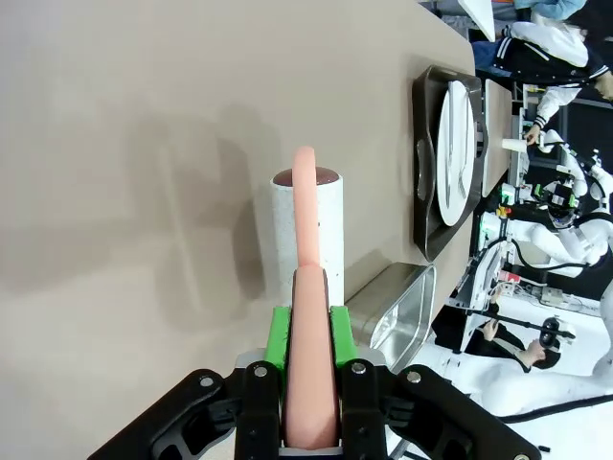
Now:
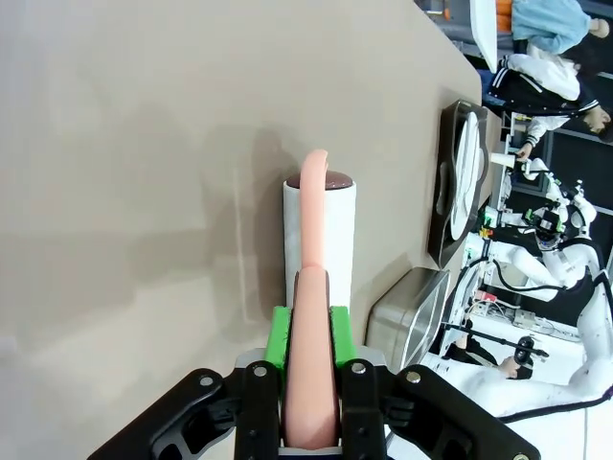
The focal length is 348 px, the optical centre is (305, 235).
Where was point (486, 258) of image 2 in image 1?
[504, 238]
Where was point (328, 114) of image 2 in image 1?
[207, 101]
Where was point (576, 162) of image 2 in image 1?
[593, 131]
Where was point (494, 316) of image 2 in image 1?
[521, 295]
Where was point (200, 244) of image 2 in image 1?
[43, 273]
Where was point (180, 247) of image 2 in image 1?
[21, 278]
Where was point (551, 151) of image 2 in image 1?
[566, 122]
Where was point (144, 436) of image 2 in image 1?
on the gripper
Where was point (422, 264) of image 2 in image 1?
[404, 257]
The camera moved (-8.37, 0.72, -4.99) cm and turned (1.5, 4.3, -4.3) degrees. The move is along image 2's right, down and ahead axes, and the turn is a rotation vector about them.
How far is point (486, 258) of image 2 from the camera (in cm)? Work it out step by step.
Same point in image 1: (504, 238)
Lens distortion: too large to triangulate
Estimated depth ≈ 175.5 cm
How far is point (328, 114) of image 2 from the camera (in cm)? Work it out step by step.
Same point in image 1: (207, 101)
Lens distortion: too large to triangulate
Estimated depth ≈ 24.2 cm
